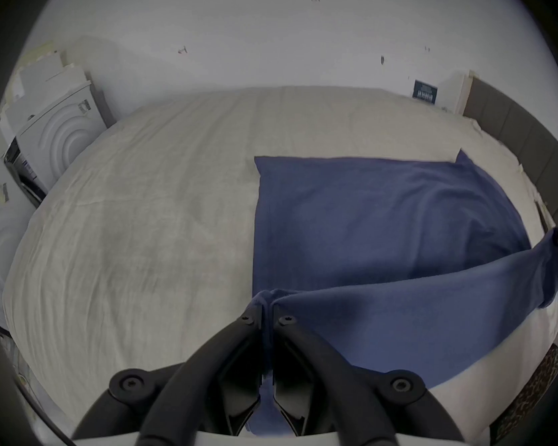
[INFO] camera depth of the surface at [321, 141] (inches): 13
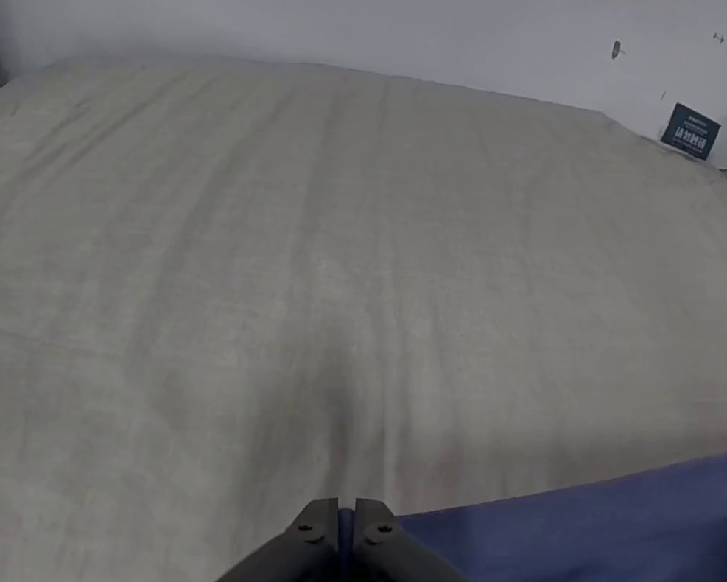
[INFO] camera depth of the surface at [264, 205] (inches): 15
